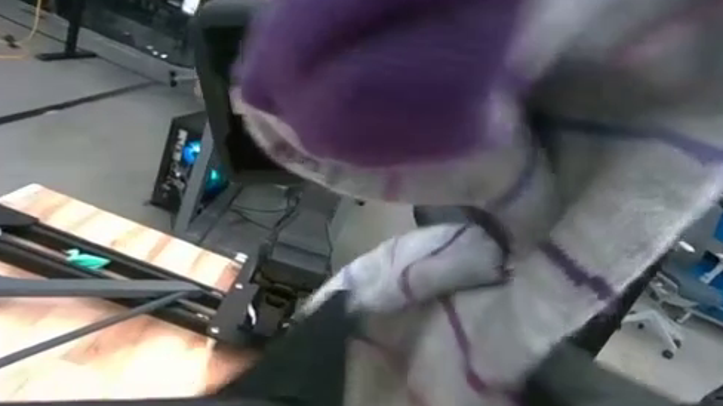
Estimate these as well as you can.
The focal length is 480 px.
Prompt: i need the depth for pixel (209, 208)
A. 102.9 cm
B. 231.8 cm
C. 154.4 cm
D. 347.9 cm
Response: B

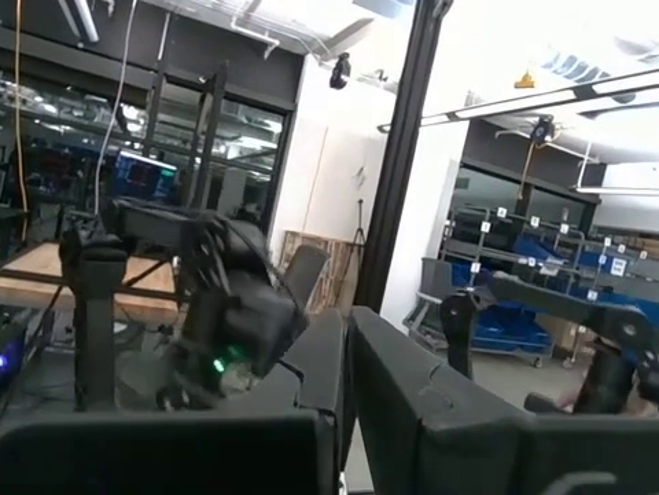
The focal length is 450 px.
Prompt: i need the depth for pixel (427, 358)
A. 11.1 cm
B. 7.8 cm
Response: B

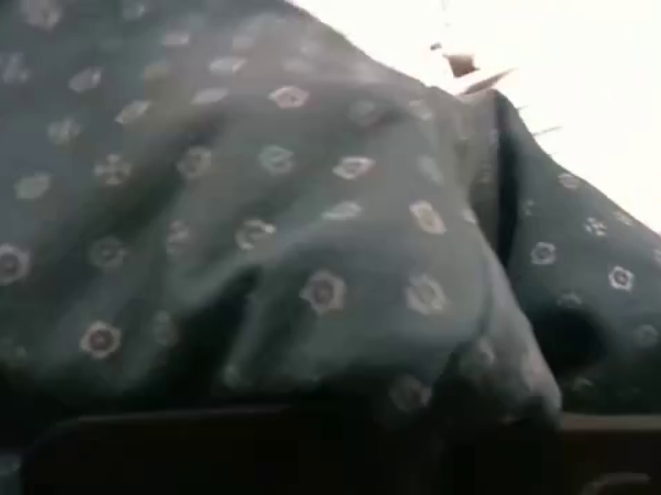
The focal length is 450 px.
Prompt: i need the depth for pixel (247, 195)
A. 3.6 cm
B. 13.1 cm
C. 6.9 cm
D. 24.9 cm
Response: C

